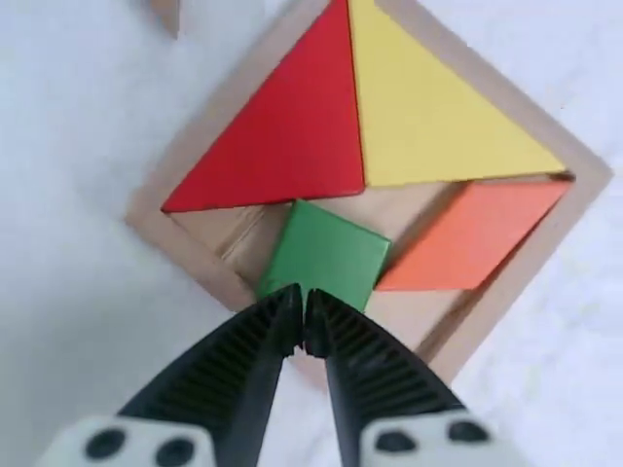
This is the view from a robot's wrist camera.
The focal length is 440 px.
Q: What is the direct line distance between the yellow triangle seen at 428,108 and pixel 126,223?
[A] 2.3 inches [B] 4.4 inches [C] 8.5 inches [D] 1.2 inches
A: B
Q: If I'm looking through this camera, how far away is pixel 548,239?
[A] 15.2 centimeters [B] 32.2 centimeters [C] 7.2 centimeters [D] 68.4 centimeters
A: A
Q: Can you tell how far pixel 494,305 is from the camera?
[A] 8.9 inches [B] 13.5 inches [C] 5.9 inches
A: C
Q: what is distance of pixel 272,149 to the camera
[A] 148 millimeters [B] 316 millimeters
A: A
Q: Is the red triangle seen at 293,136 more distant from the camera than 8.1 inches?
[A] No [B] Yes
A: A
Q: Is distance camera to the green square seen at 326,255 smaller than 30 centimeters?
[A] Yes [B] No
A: A
